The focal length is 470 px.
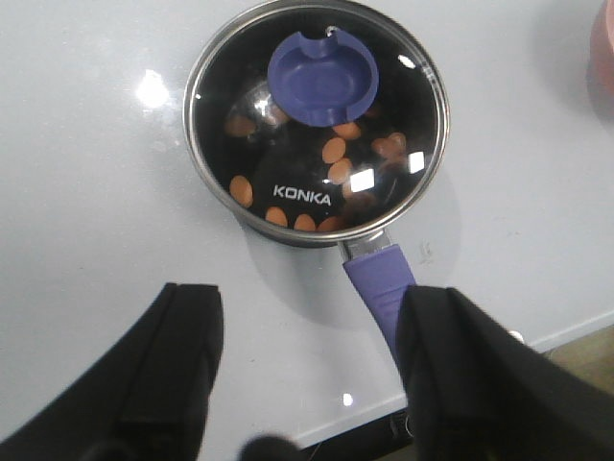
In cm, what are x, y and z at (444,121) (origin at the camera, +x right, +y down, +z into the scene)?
(9.0, -5.8, 31.1)

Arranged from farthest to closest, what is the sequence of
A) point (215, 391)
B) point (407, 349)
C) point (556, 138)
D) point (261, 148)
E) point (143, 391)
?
point (556, 138) > point (261, 148) > point (215, 391) > point (407, 349) > point (143, 391)

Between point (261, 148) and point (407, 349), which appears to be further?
point (261, 148)

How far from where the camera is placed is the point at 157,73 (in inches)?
15.94

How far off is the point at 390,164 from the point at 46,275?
0.278 metres

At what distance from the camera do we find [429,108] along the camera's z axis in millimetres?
320

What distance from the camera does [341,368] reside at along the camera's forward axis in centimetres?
36.0

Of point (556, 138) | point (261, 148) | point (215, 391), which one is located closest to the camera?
point (215, 391)

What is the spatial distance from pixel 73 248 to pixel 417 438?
1.119ft

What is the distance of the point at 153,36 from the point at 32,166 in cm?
14.9

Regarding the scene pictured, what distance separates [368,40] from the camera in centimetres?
32.7

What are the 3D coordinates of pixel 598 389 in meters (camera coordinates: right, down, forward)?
(0.045, 0.028, 0.074)

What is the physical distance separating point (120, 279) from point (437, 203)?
0.261m

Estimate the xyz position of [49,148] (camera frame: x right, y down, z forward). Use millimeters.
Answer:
(-210, -49, 386)

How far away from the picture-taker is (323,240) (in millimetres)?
290

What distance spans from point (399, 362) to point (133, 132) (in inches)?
13.35

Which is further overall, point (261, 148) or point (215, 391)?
point (261, 148)

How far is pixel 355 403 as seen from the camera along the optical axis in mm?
355

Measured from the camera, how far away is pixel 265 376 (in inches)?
14.03

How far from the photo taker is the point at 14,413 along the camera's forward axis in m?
0.340

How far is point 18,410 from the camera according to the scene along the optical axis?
34.1 centimetres

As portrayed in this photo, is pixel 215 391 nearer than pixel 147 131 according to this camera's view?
Yes

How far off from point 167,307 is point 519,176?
36.9cm
